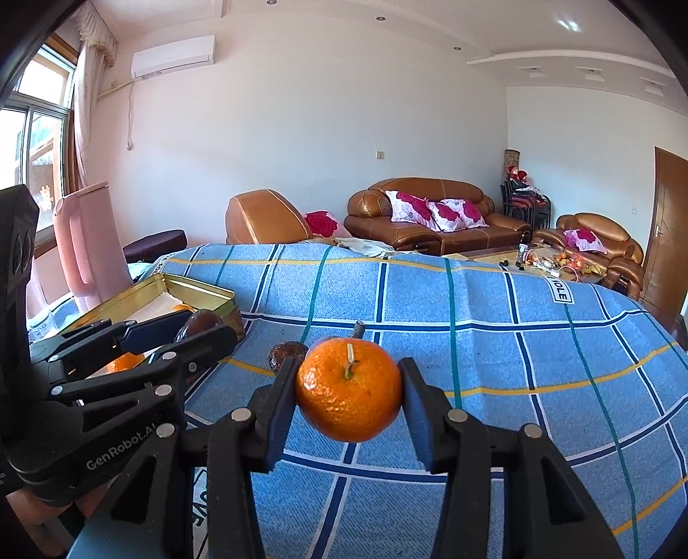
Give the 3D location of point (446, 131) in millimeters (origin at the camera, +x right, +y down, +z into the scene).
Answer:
(1276, -2103, 2726)

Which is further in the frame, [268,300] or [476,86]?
[476,86]

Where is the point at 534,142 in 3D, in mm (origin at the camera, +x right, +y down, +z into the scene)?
(2869, -2352, 2768)

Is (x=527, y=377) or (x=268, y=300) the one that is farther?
(x=268, y=300)

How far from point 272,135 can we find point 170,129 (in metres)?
0.99

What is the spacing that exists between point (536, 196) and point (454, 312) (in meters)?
3.75

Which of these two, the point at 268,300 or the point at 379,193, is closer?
the point at 268,300

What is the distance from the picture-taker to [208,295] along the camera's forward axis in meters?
0.30

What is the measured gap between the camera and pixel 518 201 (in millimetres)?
2938

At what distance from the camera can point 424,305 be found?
0.27 meters

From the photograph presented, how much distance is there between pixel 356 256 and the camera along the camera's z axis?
316 millimetres

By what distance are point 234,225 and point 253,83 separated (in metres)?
1.54

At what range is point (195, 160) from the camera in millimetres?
1840

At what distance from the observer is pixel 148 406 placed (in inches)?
2.55

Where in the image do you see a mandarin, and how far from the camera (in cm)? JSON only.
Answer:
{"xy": [349, 389], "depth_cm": 9.2}

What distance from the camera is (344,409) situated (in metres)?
0.09

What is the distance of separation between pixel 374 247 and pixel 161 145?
209.5cm

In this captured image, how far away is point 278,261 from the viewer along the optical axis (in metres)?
0.34
